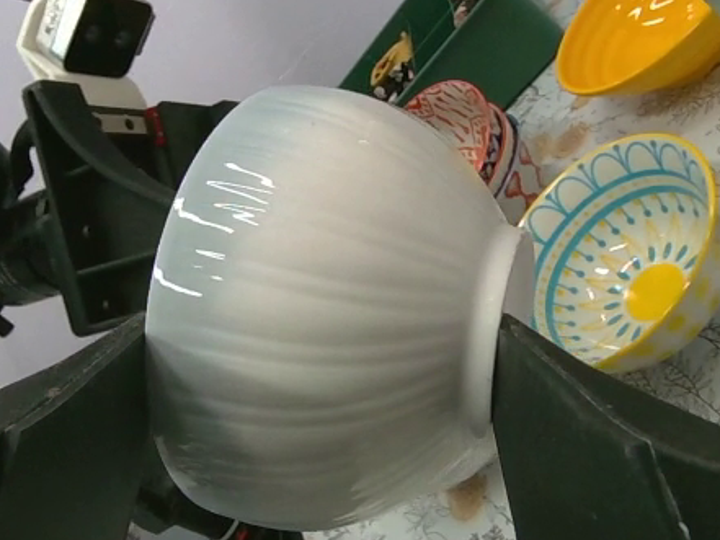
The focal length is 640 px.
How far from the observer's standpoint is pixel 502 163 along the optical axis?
37.8 centimetres

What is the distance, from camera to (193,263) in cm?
12.3

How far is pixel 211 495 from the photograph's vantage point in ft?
0.44

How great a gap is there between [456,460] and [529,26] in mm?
449

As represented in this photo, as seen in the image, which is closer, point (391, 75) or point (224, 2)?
point (391, 75)

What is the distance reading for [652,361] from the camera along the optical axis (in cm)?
26.8

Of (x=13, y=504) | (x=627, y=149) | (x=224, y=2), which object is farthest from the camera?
(x=224, y=2)

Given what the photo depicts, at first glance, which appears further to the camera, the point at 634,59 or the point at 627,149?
the point at 634,59

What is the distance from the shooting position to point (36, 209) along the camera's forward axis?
306 mm

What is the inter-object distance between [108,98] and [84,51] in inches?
0.92

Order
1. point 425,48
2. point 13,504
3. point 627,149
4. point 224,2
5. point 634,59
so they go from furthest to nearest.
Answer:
point 224,2 > point 425,48 > point 634,59 > point 627,149 > point 13,504

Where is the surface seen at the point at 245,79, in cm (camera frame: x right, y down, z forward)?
(-14.8, -24.8, 81.6)

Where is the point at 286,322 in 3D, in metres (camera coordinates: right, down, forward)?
(-0.014, 0.010, 0.120)

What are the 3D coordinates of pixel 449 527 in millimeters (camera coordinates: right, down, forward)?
(49, 143, 362)

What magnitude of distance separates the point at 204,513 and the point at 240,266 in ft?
1.61

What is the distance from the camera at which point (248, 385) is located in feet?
0.40

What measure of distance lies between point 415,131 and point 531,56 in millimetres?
426

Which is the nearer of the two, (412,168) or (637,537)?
(637,537)

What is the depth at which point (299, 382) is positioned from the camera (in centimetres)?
12.1

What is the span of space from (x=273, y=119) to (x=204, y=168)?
19 millimetres

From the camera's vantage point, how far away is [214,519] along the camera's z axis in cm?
55.5

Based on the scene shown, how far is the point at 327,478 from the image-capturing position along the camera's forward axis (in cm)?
12.9

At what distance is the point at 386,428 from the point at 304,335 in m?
0.03
